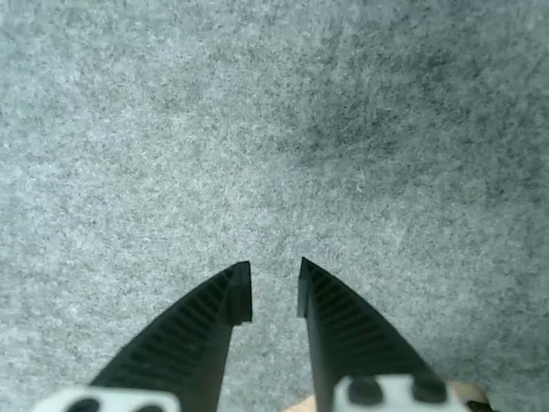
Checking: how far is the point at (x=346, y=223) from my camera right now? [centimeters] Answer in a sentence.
Its depth is about 18.2 cm.

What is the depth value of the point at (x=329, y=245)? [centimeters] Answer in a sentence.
I'd say 18.6 cm.

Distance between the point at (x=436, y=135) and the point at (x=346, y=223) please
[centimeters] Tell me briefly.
Estimated: 5.5 cm.

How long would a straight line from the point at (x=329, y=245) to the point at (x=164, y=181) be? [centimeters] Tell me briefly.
8.4 cm or so.

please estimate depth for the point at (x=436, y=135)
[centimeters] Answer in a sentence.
I'd say 16.9 cm.

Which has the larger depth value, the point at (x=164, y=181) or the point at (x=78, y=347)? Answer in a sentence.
The more distant is the point at (x=78, y=347).

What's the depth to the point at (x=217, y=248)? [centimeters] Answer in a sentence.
I'd estimate 18.8 cm.

